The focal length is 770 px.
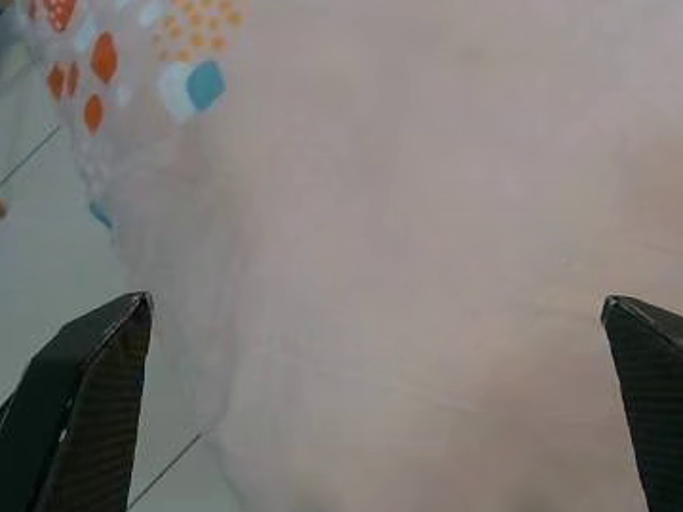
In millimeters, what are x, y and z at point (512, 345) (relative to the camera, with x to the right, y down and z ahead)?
(63, 32, 284)

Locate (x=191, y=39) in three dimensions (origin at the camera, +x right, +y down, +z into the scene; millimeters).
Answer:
(-79, -115, 396)

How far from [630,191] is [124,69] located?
10.88 inches

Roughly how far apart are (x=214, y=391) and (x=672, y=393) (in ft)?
0.858

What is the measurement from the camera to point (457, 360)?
28.8 cm

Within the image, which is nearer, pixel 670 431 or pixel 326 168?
pixel 670 431

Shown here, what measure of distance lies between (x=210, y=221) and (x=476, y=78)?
13.7cm

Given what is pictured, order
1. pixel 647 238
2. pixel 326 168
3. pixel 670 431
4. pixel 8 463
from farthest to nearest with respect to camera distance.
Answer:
pixel 326 168, pixel 647 238, pixel 670 431, pixel 8 463

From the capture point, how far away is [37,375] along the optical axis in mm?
85

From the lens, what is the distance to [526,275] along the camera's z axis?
0.947 feet

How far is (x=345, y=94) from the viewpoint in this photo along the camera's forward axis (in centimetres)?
34.4

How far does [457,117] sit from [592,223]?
2.82 inches

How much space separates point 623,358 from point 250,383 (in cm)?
22.9

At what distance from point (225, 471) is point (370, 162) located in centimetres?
14.6

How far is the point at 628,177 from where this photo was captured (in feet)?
0.952

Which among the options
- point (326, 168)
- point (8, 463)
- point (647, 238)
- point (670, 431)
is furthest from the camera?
point (326, 168)

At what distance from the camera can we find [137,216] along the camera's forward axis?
0.396m

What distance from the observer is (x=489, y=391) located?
0.932 ft

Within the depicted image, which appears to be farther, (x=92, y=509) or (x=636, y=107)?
(x=636, y=107)

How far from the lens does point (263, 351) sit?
322 mm

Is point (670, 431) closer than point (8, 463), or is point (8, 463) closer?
point (8, 463)

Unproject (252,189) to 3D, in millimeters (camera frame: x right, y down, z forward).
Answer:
(-40, -31, 346)

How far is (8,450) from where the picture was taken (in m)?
0.075
